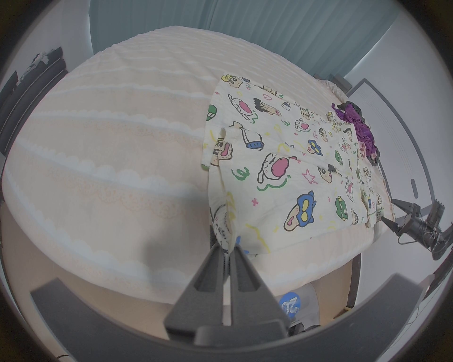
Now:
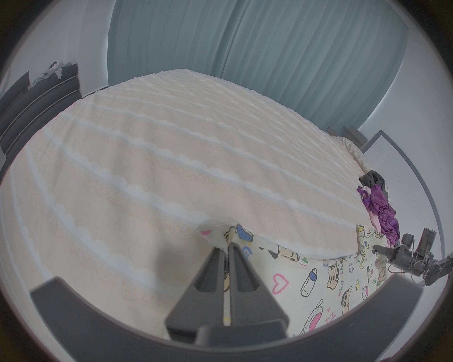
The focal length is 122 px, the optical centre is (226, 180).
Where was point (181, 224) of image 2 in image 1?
[215, 69]
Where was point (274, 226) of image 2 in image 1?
[260, 81]
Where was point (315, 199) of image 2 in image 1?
[287, 86]
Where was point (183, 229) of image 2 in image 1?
[217, 70]
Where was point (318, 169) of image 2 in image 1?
[292, 80]
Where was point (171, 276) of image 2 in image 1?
[216, 78]
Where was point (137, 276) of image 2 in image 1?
[200, 76]
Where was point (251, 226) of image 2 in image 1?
[247, 76]
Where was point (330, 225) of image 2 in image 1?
[299, 98]
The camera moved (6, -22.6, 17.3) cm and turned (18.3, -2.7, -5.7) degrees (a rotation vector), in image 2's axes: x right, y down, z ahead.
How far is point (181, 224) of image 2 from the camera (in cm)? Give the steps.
In image 1: (215, 69)
Lens distortion: too large to triangulate
Depth by eye ≈ 12.4 cm
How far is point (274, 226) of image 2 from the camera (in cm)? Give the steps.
In image 1: (260, 81)
Lens distortion: too large to triangulate
Depth by eye ≈ 15.8 cm
